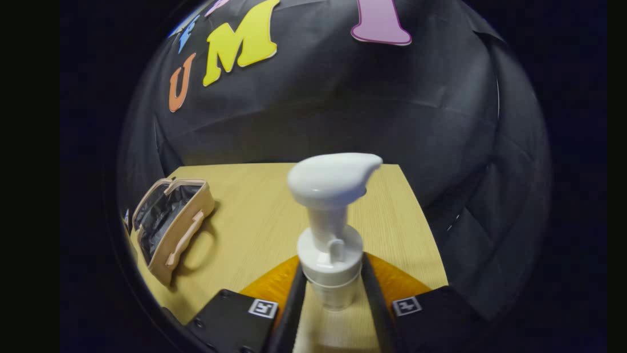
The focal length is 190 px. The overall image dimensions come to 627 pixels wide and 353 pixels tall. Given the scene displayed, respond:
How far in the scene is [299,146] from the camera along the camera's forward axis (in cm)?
62.0

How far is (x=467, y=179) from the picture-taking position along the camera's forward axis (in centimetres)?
55.8

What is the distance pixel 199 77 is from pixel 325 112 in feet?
1.748

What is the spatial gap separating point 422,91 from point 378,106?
0.519 feet

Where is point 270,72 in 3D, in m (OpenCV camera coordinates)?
(-0.142, -0.374, 0.498)

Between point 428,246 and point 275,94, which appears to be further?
point 275,94

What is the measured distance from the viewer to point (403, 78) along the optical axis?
1.454 ft

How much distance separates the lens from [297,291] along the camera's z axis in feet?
0.317

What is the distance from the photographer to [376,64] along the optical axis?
1.433 ft

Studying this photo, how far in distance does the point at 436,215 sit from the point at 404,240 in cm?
53.9

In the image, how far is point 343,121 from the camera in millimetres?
550

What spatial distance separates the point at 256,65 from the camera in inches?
19.16

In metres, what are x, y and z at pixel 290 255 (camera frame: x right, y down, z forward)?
(-0.041, 0.148, 0.285)

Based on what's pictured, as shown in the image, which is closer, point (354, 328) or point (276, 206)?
point (354, 328)

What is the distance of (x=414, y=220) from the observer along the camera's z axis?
33.4 centimetres

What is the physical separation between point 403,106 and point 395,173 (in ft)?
0.774

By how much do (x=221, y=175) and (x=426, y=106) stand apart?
717 mm

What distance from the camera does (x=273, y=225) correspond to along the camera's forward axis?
14.03 inches

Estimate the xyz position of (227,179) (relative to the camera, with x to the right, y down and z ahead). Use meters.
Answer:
(-0.282, 0.004, 0.567)

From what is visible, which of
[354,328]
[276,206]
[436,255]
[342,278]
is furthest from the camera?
[276,206]

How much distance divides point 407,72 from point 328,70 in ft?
0.772

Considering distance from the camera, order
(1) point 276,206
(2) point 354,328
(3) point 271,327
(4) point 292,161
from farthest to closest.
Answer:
(4) point 292,161, (1) point 276,206, (2) point 354,328, (3) point 271,327

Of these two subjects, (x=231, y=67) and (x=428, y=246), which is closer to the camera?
(x=428, y=246)
